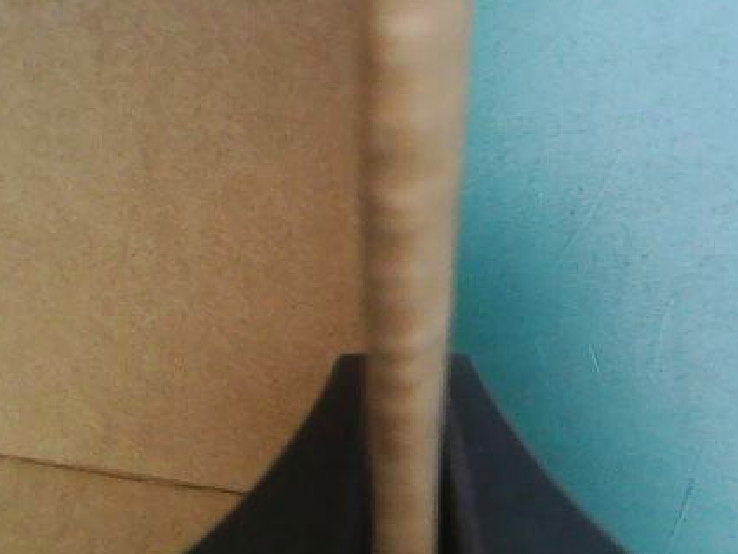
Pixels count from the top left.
The z-distance from the camera to point <542, 351> is 33.2 centimeters.
The estimated depth of point <542, 474> from the camera is 8.9 centimeters.
Point <523, 84> sits 35.3 centimeters from the camera.
Point <582, 165> appears at a camera distance of 34.0 centimeters.
The range from the camera to point <334, 474> is 8.9 centimeters.
The range from the camera to point <527, 391> is 33.1 centimeters.
In this image, the depth of point <735, 542> is roughly 30.4 centimeters.
